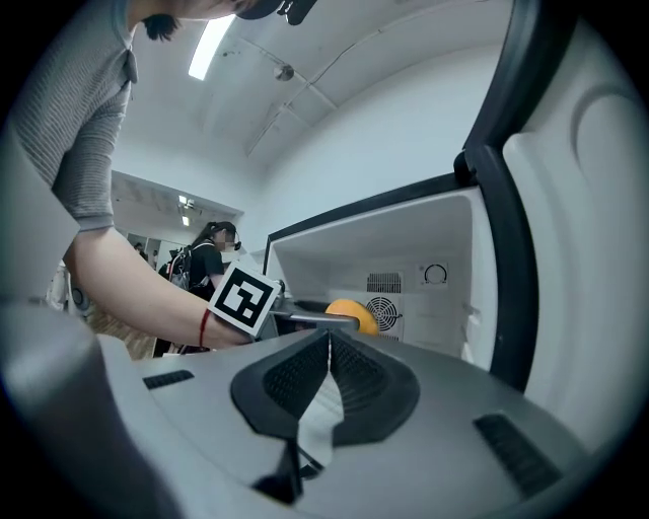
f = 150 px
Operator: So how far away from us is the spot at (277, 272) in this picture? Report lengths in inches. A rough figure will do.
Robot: 14in.
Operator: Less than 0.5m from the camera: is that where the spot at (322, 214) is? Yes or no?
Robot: Yes.
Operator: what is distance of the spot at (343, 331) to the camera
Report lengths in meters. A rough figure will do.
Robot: 0.10m.
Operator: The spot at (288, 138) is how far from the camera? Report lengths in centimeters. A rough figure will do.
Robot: 196cm.
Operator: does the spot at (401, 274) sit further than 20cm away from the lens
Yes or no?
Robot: Yes.
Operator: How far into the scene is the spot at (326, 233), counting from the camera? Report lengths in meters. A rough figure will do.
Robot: 0.25m.
